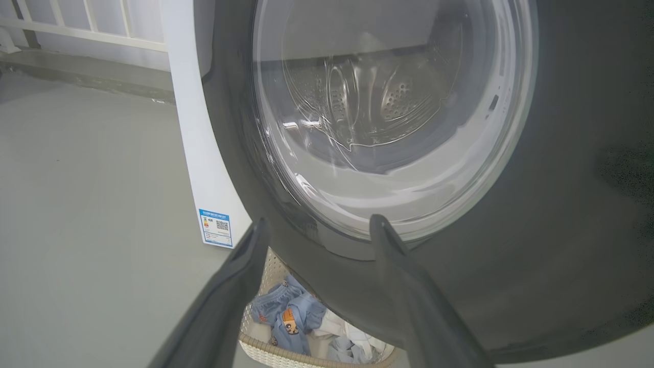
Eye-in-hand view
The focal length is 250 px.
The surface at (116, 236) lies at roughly 59.1 cm from the camera.
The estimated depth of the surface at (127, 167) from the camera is 79.7 cm.
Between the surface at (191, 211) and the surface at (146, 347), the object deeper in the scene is the surface at (191, 211).
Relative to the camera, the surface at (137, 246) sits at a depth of 58.4 cm.
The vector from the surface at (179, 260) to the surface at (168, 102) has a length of 93.2 cm.
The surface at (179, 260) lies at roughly 57.4 cm from the camera.
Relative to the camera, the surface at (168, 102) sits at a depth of 120.5 cm.
